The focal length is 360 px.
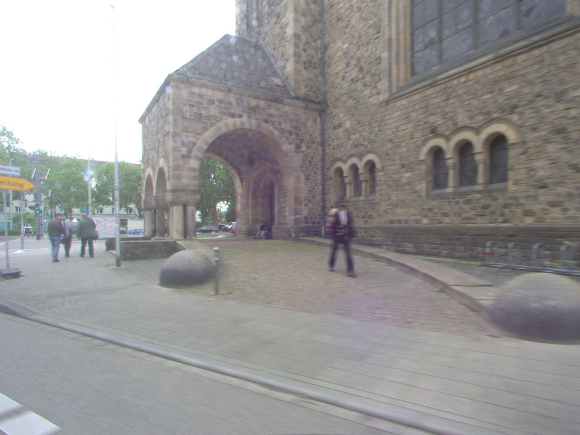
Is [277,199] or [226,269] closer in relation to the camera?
[226,269]

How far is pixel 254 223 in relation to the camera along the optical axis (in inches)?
820

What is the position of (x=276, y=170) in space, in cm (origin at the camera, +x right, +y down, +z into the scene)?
(-70, -230, 1818)

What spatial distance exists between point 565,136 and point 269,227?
13205 millimetres

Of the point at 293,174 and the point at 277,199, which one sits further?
the point at 277,199

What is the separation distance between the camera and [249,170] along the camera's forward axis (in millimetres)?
20556

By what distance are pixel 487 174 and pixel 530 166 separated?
1414 millimetres

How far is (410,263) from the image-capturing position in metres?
8.69

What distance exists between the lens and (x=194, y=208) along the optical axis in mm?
14347

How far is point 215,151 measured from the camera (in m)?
20.9

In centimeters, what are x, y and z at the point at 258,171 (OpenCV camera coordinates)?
(-175, -246, 2007)

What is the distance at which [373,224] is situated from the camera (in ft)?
47.5

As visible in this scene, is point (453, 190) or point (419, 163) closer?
point (453, 190)

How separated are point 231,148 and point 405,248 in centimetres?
1102

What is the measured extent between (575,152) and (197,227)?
40.9 ft

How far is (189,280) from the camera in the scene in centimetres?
797

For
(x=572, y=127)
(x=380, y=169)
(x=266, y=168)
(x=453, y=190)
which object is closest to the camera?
(x=572, y=127)

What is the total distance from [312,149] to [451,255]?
8.39 meters

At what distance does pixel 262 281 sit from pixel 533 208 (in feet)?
24.5

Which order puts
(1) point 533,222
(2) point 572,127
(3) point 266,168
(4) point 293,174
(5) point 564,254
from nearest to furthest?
(5) point 564,254, (2) point 572,127, (1) point 533,222, (4) point 293,174, (3) point 266,168

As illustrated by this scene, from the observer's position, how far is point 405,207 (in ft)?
42.8

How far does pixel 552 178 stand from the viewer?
8.87m

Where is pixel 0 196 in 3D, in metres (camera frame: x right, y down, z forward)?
(-58.89, -4.14, 76.16)
